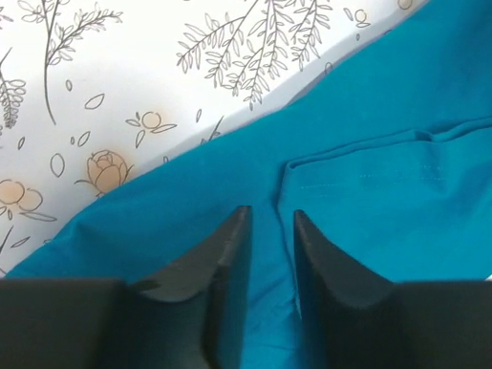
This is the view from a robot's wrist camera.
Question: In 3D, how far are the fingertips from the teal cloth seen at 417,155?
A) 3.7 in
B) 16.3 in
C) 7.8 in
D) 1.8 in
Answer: A)

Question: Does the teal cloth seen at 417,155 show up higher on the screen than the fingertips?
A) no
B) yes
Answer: B)

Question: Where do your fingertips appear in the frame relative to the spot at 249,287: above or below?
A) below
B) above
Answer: B)

